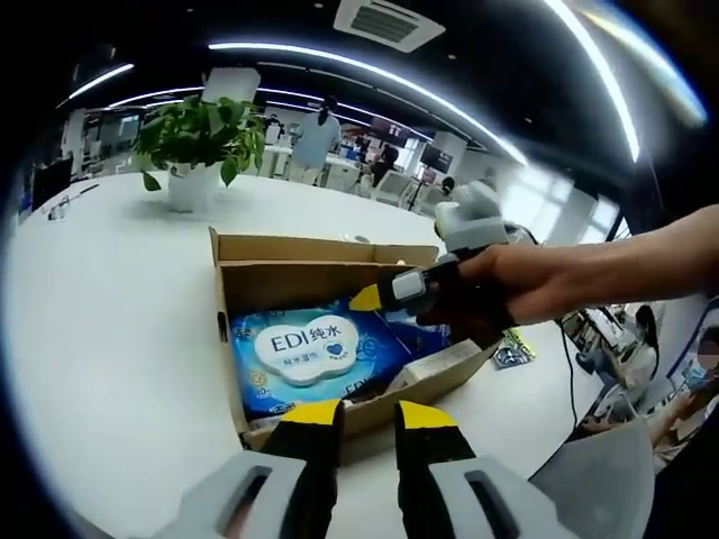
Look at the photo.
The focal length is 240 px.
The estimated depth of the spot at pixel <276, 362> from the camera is 200 millimeters.
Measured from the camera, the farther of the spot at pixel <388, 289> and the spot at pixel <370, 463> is the spot at pixel <388, 289>.
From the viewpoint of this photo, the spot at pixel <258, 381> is 178 millimeters away.
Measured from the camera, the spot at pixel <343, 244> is 403 millimeters away.
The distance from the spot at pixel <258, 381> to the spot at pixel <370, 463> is 123 millimeters.
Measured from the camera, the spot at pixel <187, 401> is 150 millimeters away.
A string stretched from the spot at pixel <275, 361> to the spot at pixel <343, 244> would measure 253 millimeters.
